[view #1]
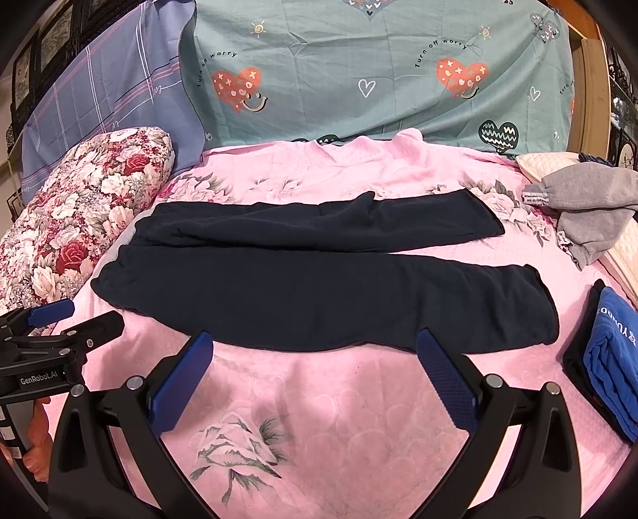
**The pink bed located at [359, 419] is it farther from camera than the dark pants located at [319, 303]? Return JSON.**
{"estimate": false}

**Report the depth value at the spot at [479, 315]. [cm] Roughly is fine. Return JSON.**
{"estimate_cm": 21}

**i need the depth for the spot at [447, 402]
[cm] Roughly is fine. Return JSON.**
{"estimate_cm": 7}

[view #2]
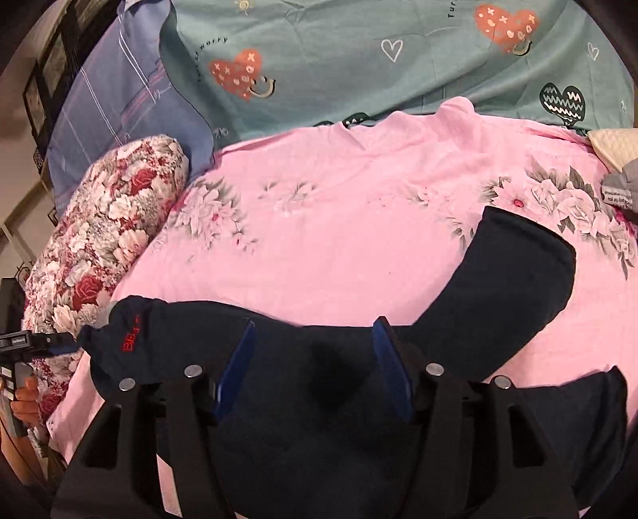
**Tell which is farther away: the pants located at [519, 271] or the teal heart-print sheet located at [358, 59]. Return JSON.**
{"estimate": "teal heart-print sheet"}

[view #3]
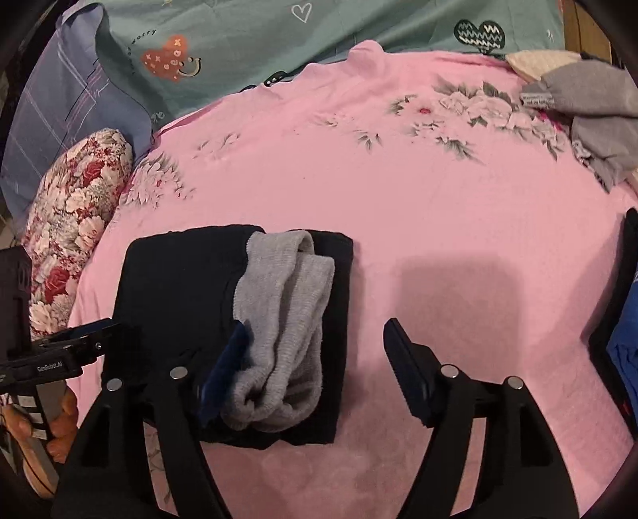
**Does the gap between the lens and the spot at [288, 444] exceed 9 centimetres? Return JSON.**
{"estimate": true}

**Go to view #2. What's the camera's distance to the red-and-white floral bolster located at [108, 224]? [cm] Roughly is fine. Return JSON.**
{"estimate_cm": 38}

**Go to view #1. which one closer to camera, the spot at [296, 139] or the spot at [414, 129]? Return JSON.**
{"estimate": "spot at [414, 129]"}

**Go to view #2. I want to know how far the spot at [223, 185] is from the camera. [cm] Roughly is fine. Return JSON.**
{"estimate_cm": 45}

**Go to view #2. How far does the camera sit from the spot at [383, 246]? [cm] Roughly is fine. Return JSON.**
{"estimate_cm": 25}

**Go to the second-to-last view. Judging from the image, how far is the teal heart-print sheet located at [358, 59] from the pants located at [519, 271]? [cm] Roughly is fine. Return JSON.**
{"estimate_cm": 45}

